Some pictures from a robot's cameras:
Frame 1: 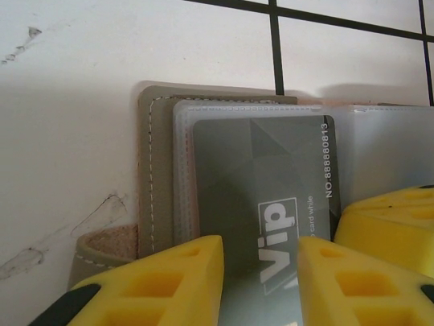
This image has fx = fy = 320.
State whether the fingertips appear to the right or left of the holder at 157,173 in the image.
right
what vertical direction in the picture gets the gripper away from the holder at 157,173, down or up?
down
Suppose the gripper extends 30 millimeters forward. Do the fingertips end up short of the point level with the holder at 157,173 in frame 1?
nope
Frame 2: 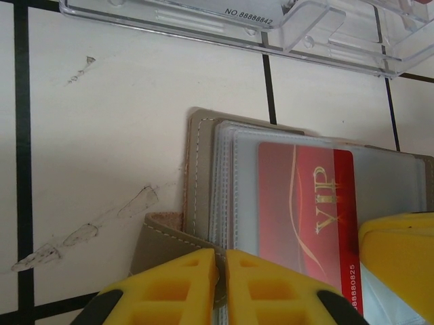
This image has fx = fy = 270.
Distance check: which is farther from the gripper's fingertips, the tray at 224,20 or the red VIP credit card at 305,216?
the tray
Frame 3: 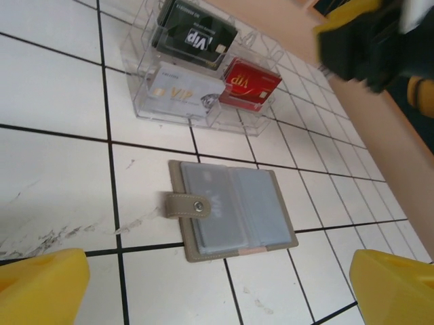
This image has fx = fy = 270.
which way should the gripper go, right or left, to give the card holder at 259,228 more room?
left
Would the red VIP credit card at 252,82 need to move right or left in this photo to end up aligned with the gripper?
left
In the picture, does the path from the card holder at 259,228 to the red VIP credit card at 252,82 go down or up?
up
